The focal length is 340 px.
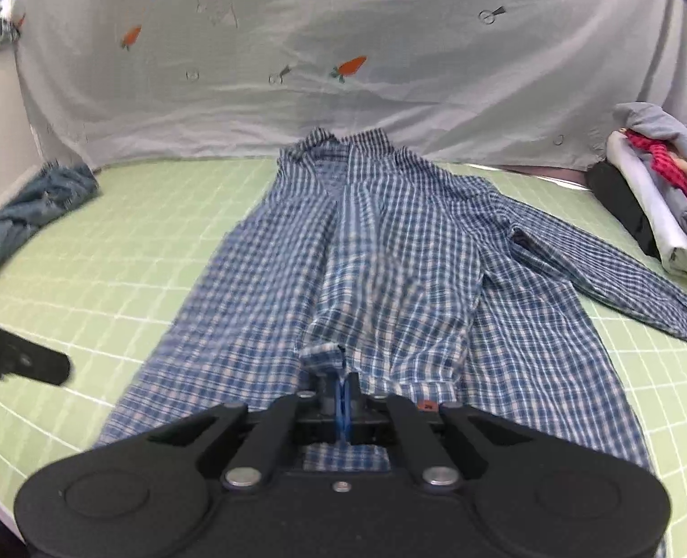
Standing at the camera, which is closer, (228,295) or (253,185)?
(228,295)

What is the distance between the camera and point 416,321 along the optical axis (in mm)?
256

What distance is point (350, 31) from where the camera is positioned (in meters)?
0.480

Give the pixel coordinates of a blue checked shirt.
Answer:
[383,264]

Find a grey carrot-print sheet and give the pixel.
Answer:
[338,74]

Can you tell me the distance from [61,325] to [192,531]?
360 millimetres

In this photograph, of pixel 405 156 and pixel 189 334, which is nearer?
pixel 189 334

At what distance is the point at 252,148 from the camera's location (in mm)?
626

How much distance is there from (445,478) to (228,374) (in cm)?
19.4

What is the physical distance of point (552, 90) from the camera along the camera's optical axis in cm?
48.5

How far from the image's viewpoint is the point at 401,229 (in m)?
0.331

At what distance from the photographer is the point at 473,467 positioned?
6.1cm

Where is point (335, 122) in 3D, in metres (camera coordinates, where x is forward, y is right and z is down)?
(0.609, -0.016, -0.307)

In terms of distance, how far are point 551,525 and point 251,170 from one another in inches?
23.93

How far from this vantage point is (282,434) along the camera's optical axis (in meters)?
0.072

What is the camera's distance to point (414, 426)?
0.251 feet

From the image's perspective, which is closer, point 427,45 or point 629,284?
point 629,284

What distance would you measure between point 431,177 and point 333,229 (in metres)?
0.243

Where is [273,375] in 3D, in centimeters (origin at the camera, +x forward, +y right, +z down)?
(21.0, -4.6, 6.3)
